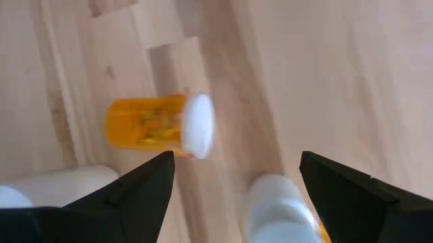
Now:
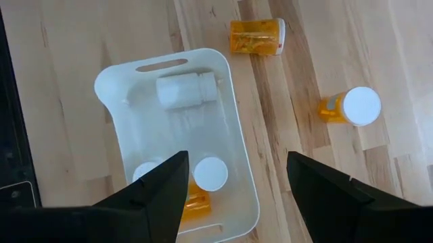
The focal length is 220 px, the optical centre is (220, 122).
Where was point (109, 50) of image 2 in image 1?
out of view
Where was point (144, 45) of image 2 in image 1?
[19, 129]
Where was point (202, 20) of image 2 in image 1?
[95, 87]
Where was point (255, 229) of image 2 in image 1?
out of view
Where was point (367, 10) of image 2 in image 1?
[403, 46]
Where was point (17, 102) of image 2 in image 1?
out of view
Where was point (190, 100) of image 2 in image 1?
hidden
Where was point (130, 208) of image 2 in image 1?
on the gripper
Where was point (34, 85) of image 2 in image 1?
out of view
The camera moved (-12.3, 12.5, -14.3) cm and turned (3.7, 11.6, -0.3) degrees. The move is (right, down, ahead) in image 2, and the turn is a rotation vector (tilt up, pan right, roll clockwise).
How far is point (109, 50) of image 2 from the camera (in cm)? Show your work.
Same point in image 1: out of view, so can't triangulate
Depth: about 30.2 cm
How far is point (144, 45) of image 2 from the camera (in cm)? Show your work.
Same point in image 1: (19, 129)
Lens distortion: small
With the camera's turn undone = (19, 129) rotated by (-3.7, -11.6, 0.3) degrees = (-84, 146)
Disparity in x = -84 - 144 = -228 px
Pixels from centre = -84 - 220 = -304 px
Depth = (focal length * move right - pixels from centre * move ahead) / disparity = (220 * (-12.3) - (-304) * (-14.3)) / (-228) = (-2706 - 4347.2) / (-228) = -7053.2 / (-228) = 30.9 cm
